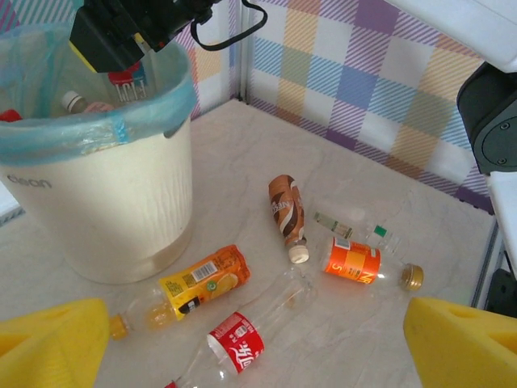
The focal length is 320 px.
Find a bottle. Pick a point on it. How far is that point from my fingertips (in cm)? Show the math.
Where the fingertips would meet: pixel (256, 315), depth ≈ 9.3 cm
Bottle: pixel (237, 341), depth ≈ 38.3 cm
Ahead = object depth − fingertip depth = 38.3 − 9.3 = 29.0 cm
Right of the fingertips ≈ -2.0 cm
Down from the fingertips ≈ 14.2 cm
Straight-line distance = √(ahead² + right² + down²) = √(29.0² + (-2.0)² + 14.2²) = 32.4 cm
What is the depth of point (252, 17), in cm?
82.1
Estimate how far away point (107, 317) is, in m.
0.093
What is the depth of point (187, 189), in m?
0.472
